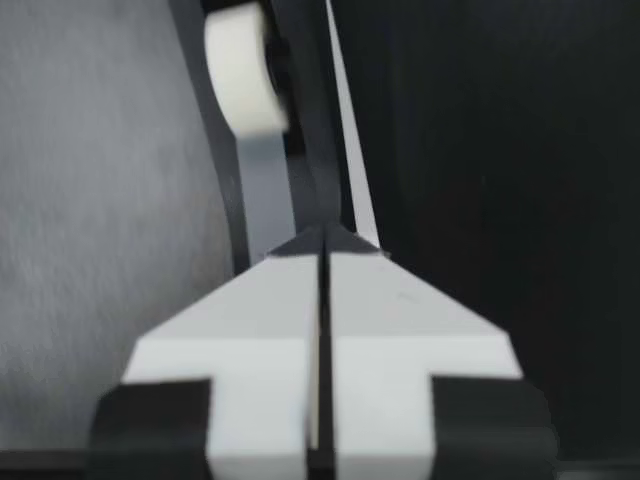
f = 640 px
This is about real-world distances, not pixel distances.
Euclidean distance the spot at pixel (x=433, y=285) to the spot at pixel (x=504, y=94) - 9 centimeters
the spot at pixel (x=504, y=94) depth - 27 centimeters
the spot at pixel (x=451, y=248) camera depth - 28 centimeters
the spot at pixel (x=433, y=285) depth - 29 centimeters
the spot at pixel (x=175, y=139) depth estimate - 30 centimeters
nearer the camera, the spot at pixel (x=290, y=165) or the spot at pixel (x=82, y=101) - the spot at pixel (x=290, y=165)
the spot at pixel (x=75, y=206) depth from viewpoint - 31 centimeters
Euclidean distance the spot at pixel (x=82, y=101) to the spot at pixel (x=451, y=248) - 19 centimeters
